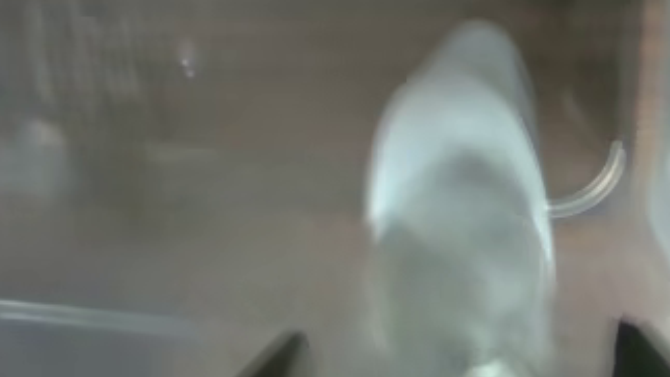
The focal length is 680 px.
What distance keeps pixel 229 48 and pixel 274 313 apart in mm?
97

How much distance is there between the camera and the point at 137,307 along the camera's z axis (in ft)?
0.895

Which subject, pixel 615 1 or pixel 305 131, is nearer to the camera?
pixel 615 1

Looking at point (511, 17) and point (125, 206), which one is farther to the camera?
point (125, 206)

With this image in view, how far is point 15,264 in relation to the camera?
28.5 centimetres

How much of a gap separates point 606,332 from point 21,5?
23.1 centimetres

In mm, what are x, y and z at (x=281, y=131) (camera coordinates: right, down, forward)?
(-17, -20, 232)

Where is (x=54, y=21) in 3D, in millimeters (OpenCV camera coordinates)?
(-96, -59, 246)

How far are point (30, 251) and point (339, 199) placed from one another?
0.420 ft

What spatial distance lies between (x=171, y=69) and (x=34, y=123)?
0.199 ft

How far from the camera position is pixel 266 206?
24.2 centimetres

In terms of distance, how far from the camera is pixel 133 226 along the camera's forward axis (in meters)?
0.262

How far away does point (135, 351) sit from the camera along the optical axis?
0.280 meters

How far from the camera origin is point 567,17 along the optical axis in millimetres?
190

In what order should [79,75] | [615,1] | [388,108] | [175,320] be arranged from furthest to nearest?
[175,320] > [79,75] > [388,108] > [615,1]

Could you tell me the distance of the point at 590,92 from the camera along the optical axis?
0.640ft

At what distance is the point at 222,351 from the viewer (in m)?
0.267
